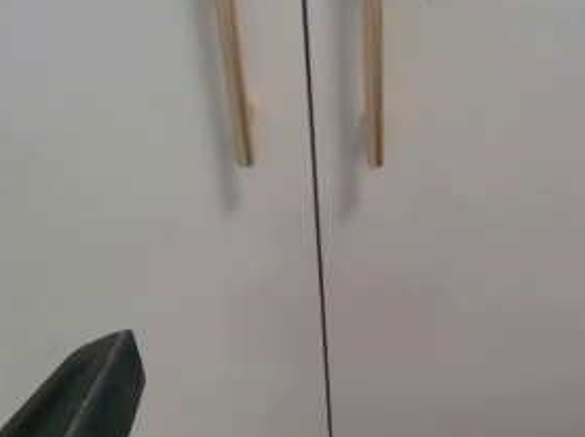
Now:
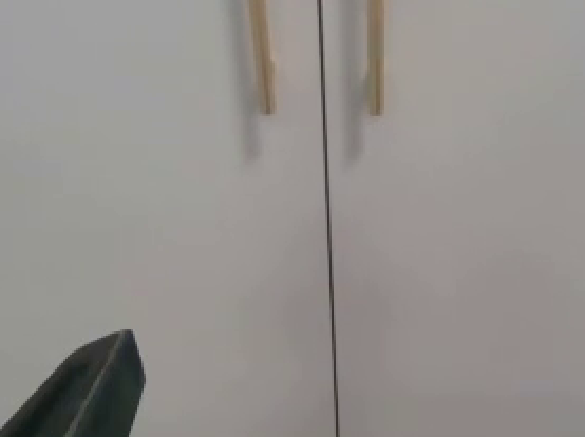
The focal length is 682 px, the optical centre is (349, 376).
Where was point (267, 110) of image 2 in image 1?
[246, 162]
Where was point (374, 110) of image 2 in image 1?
[373, 161]
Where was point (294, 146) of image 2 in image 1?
[279, 199]
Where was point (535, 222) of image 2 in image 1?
[560, 282]
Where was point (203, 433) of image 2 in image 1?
out of view
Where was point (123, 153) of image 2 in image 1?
[80, 206]
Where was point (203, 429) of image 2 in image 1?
out of view
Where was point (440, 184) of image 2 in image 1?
[450, 240]
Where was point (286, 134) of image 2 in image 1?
[269, 185]
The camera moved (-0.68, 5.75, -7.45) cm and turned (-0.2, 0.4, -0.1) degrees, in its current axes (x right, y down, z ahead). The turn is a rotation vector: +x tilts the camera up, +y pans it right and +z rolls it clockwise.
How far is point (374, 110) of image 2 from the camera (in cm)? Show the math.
Match in image 1: (373, 161)
Lens distortion: small
With the camera's turn undone = (373, 161) rotated by (0.2, -0.4, 0.1) degrees = (369, 158)
Shift in y = 158 - 110 = 48 px
Pixels from centre = 158 - 376 = -218 px
Depth = (focal length × move down - pixels from centre × move ahead) / shift = (682 × 5.75 - (-218) × (-7.45)) / 48 = (3921.5 - 1624.1) / 48 = 2297.4 / 48 = 47.9 cm
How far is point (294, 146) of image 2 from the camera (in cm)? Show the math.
Match in image 1: (279, 199)
Lens distortion: small
With the camera's turn undone = (279, 199) rotated by (0.2, -0.4, 0.1) degrees = (274, 196)
Shift in y = 196 - 146 = 50 px
Pixels from centre = 196 - 376 = -180 px
Depth = (focal length × move down - pixels from centre × move ahead) / shift = (682 × 5.75 - (-180) × (-7.45)) / 50 = (3921.5 - 1341) / 50 = 2580.5 / 50 = 51.6 cm
